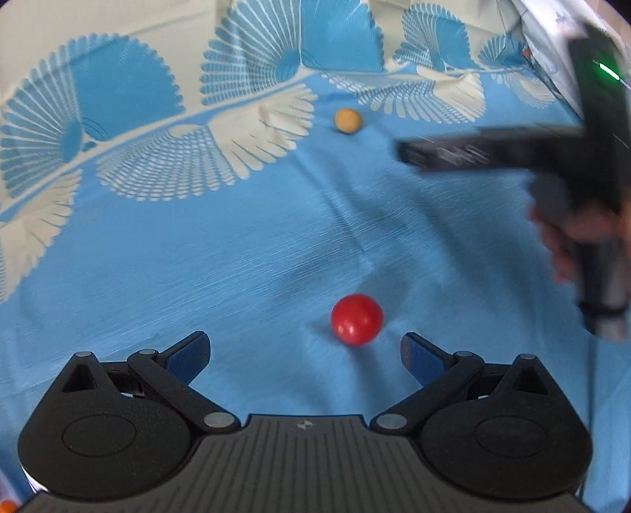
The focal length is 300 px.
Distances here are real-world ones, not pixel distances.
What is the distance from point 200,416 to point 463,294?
17.6cm

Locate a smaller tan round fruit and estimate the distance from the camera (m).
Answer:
(348, 121), 0.265 m

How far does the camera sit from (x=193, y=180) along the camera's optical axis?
24.4 cm

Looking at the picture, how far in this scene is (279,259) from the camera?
19.8 cm

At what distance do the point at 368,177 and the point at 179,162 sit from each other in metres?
0.18

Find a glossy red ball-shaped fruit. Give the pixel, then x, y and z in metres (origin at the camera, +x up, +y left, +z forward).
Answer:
(357, 319), at (-0.030, -0.027, 0.158)

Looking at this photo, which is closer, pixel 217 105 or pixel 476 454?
pixel 476 454

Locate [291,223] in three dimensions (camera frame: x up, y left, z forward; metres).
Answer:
(0.029, 0.012, 0.213)

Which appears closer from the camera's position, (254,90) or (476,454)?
(476,454)

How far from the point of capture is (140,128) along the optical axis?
0.29 meters

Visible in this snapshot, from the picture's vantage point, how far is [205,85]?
29.4cm

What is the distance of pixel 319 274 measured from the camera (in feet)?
0.62

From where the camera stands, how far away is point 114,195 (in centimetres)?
24.2

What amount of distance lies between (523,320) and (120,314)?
0.29 metres

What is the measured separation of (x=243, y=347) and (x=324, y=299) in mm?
58

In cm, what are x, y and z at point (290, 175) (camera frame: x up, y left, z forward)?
(7.5, 1.5, 24.1)

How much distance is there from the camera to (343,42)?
1.022ft

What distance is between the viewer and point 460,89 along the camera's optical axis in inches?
13.13

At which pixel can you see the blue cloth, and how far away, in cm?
(236,257), 20.0 cm

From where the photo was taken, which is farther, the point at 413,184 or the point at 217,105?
the point at 217,105
